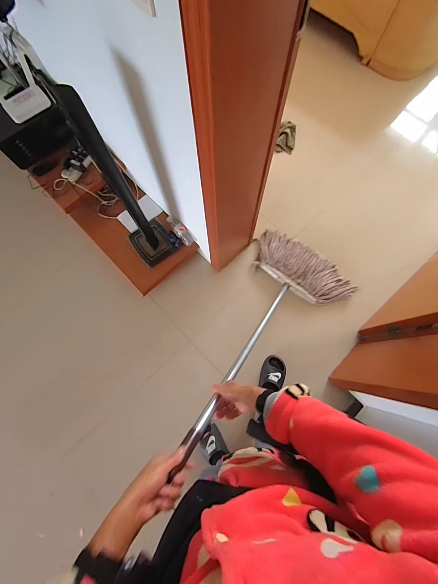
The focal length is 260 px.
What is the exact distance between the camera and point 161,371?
4.979 feet

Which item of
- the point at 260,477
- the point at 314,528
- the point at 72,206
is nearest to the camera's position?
the point at 314,528

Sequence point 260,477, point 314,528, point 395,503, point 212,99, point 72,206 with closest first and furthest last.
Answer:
point 395,503, point 314,528, point 260,477, point 212,99, point 72,206

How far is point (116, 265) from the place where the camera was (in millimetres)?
1494

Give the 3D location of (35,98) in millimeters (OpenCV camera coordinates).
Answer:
(-939, -989, 1311)

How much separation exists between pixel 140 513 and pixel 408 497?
348 millimetres

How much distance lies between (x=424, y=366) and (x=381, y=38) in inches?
91.35

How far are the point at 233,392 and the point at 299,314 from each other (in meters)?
1.167

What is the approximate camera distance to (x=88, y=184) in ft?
4.722

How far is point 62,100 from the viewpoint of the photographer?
58.9 cm

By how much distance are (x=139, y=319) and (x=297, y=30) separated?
4.577ft

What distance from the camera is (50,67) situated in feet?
3.994

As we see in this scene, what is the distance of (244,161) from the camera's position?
0.801 m

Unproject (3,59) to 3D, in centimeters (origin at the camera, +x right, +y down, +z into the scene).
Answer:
(-106.7, -115.1, 127.0)

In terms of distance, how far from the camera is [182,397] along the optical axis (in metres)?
1.467

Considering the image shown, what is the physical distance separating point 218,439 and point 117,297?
3.173 ft

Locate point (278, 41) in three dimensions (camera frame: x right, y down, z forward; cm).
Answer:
(12.0, -50.7, 52.0)

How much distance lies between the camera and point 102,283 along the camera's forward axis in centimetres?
154.9

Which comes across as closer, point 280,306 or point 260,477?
point 260,477

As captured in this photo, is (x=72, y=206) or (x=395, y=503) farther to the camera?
(x=72, y=206)

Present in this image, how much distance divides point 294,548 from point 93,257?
1660mm

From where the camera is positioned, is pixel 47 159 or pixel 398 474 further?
pixel 47 159

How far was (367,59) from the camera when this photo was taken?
2028 mm
